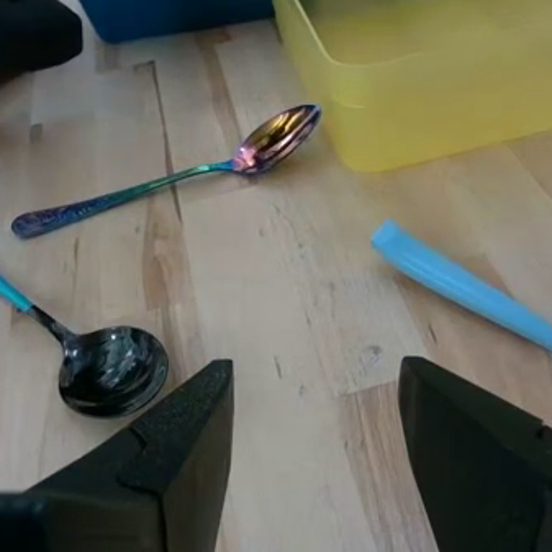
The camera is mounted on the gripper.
In this photo, the way the blue-handled spoon at <113, 362> must go, left or right, to reach the iridescent spoon at <277, 136> is right.
In image terms, the vertical direction the blue-handled spoon at <113, 362> must move to reach the iridescent spoon at <277, 136> is up.
